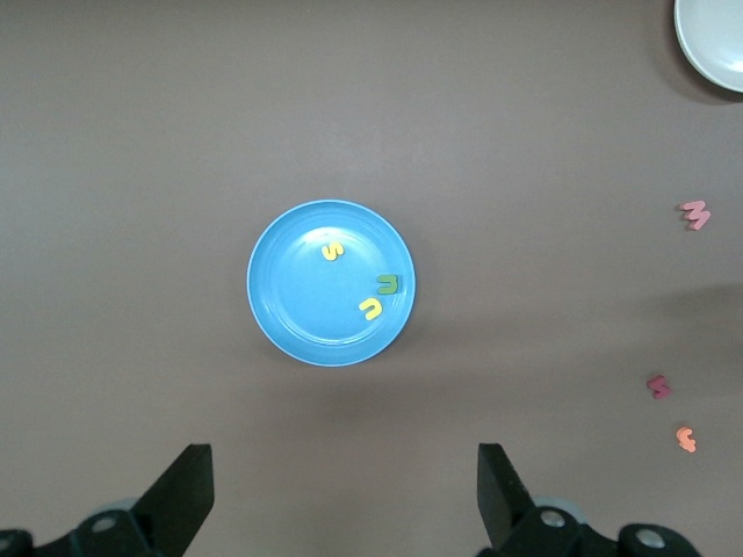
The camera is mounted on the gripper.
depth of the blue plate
54.4 centimetres
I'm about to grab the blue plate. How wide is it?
19.7 centimetres
